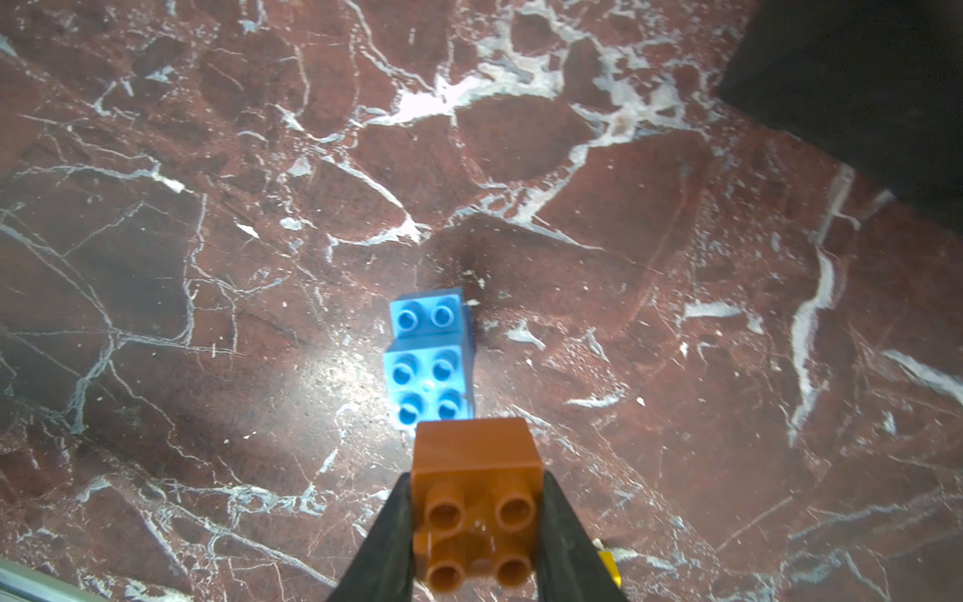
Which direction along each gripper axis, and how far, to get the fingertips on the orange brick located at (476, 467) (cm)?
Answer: 0.0 to the right, 2.0 up, 0.9 back
